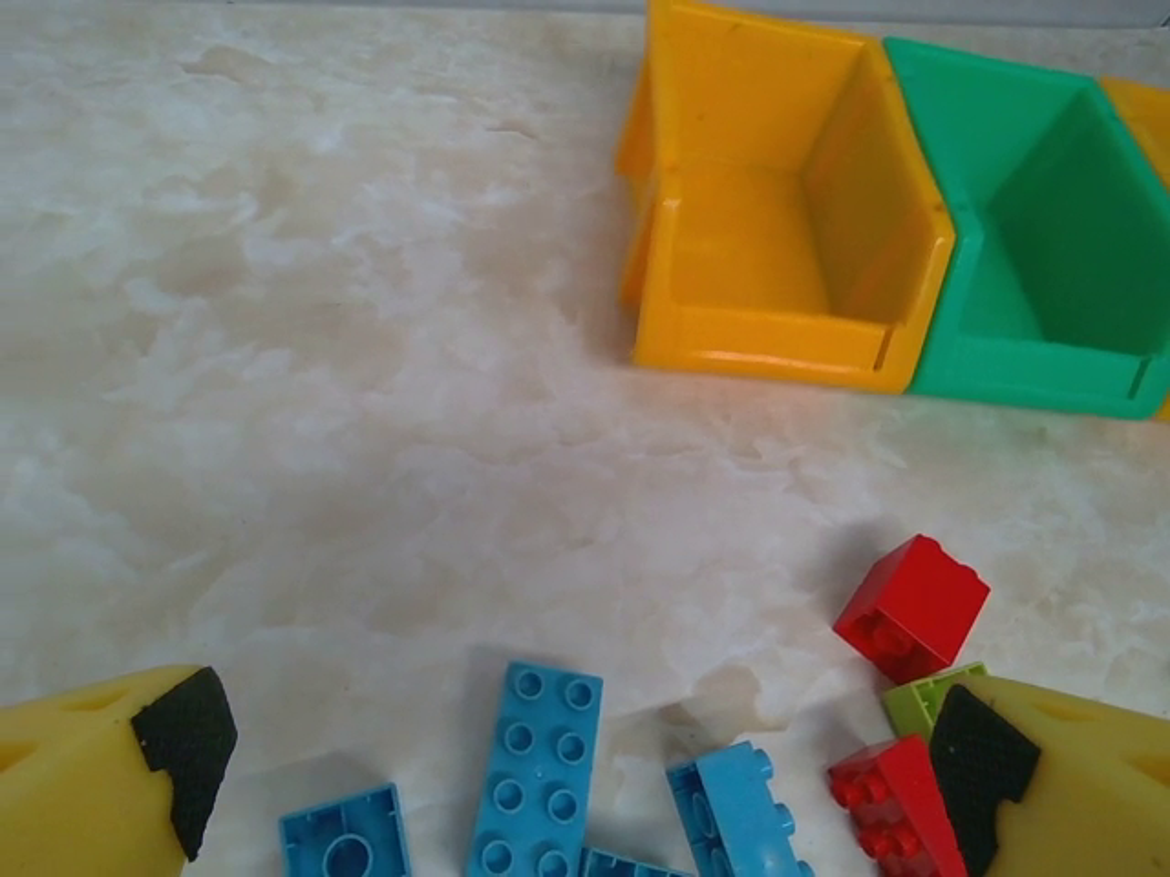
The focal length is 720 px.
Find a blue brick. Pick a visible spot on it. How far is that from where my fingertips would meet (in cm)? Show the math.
Where the fingertips would meet: at (579, 707), depth ≈ 9.4 cm
Blue brick: at (351, 835), depth ≈ 19.5 cm
Ahead = object depth - fingertip depth = 19.5 - 9.4 = 10.1 cm
Right of the fingertips ≈ -6.1 cm
Down from the fingertips ≈ 7.3 cm
Total distance = √(ahead² + right² + down²) = √(10.1² + (-6.1)² + 7.3²) = 13.9 cm
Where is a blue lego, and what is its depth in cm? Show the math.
Location: (534, 803)
Edge pixels: (489, 768), (588, 787)
Apparent size = √((588 - 489)² + (787 - 768)²) = 101 px
Actual size ≈ 3.0 cm
Depth = focal length · actual size / apparent size = 720 · 3.0 / 101 = 21.4 cm
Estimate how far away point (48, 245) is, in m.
0.301
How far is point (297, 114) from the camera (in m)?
0.368
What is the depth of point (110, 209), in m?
0.317
